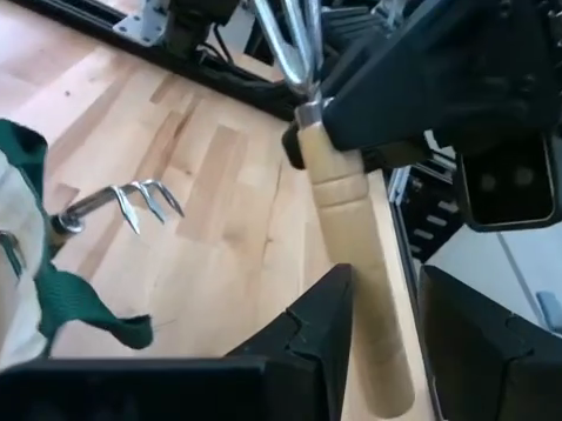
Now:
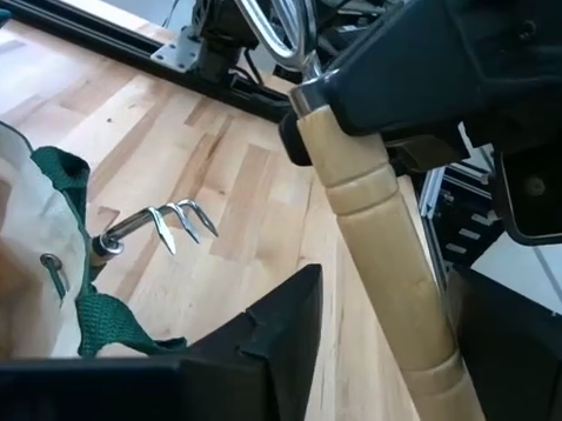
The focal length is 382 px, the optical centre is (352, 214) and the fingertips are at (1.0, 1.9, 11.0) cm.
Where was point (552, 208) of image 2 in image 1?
[500, 202]
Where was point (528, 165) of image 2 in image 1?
[482, 166]
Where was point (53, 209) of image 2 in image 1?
[8, 185]
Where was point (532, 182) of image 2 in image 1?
[485, 180]
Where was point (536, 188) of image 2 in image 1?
[488, 184]
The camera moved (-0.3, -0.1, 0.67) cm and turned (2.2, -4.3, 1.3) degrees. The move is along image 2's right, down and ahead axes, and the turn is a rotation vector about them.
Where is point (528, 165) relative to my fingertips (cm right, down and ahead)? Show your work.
Same point in image 1: (482, 166)
Lens distortion: small
Corrected for the turn = (482, 166) rotated by (-2.2, 4.3, -1.3) degrees = (513, 176)
Disparity in x = 513 - 528 = -15 px
Pixels from centre = 513 - 352 = 161 px
Depth = (focal length · move right - pixels from centre · move ahead) / disparity = (382 · (-0.3) - 161 · 0.67) / (-15) = (-114.6 - 107.87) / (-15) = -222.47 / (-15) = 14.8 cm
Right of the camera = (x - centre x) · depth / focal length = (528 - 352) · 14.8 / 382 = 6.8 cm
Down from the camera = (y - centre y) · depth / focal length = (165 - 214) · 14.8 / 382 = -1.9 cm
Offset = (right, down, depth) - fingertips = (6.8, -1.9, 14.8) - (1.0, 1.9, 11.0) = (5.8, -3.8, 3.8) cm
If I closed now, would that point be between the fingertips? no
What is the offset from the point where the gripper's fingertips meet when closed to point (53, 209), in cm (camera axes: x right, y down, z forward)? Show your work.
Same point in image 1: (8, 185)
Lens distortion: small
Corrected for the turn = (8, 185) rotated by (-2.2, 4.3, -1.3) degrees = (57, 208)
Disparity in x = 57 - 53 = 4 px, too small to triangulate
Depth ≈ 17.8 cm
Right of the camera ≈ -14.1 cm
Down from the camera ≈ -0.2 cm
Offset = (right, down, depth) - fingertips = (-14.1, -0.2, 17.8) - (1.0, 1.9, 11.0) = (-15.1, -2.1, 6.8) cm
If I closed now, would that point be between the fingertips? no
